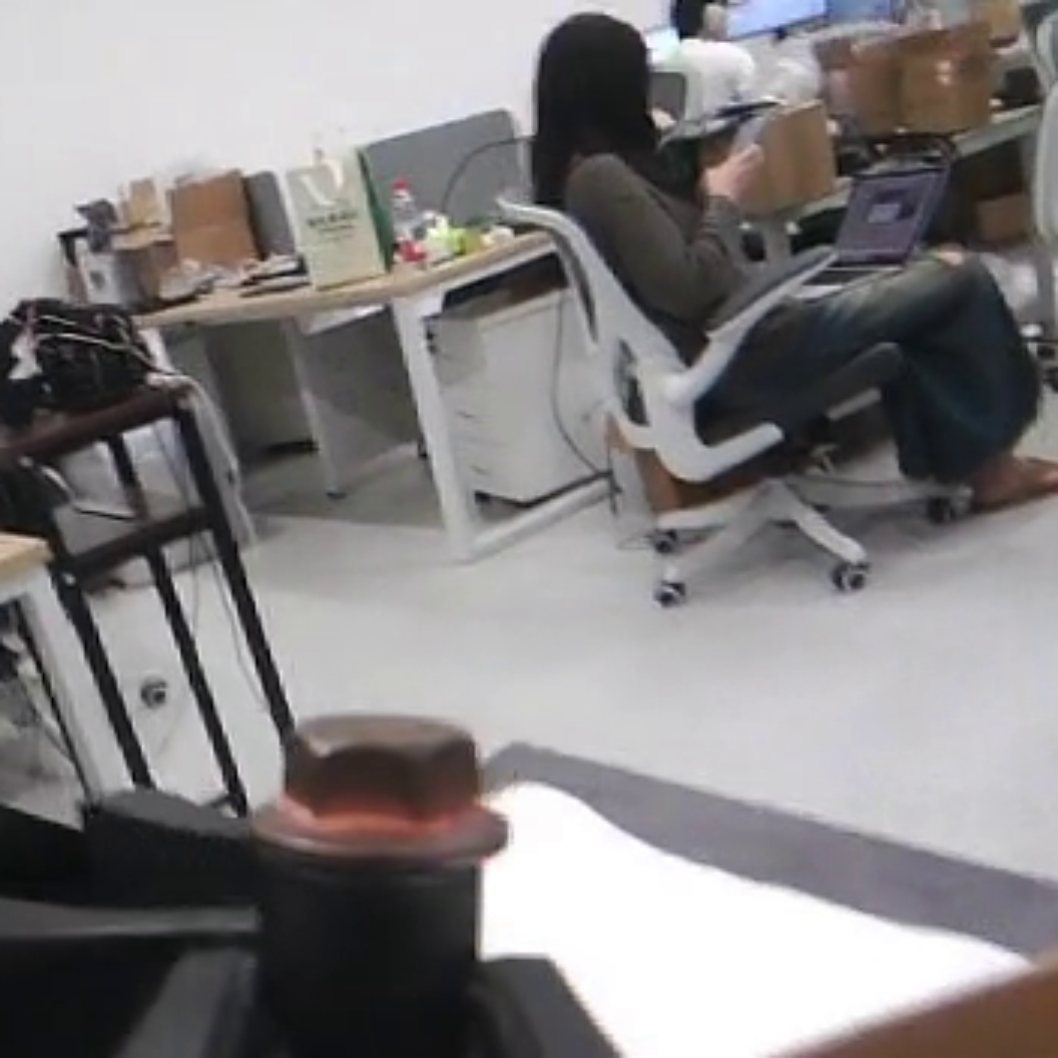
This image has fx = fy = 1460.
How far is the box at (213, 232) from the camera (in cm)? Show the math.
True size ≈ 26.8 cm
Edge pixels: (204, 179), (219, 265)
Apparent size = √((219 - 204)² + (265 - 179)²) = 87 px
Distance from the camera = focal length · true size / apparent size = 1460 · 26.8 / 87 = 449.7 cm
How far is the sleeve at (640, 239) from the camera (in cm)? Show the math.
True size ≈ 38.2 cm
Edge pixels: (572, 213), (741, 277)
Apparent size = √((741 - 572)² + (277 - 213)²) = 181 px
Distance from the camera = focal length · true size / apparent size = 1460 · 38.2 / 181 = 308.1 cm
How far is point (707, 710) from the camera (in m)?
2.74
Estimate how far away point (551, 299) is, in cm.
413.9
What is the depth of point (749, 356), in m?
3.13
